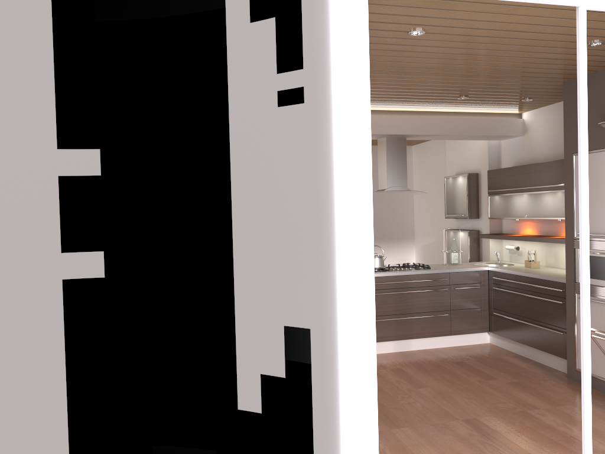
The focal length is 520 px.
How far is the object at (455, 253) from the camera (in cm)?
636.6
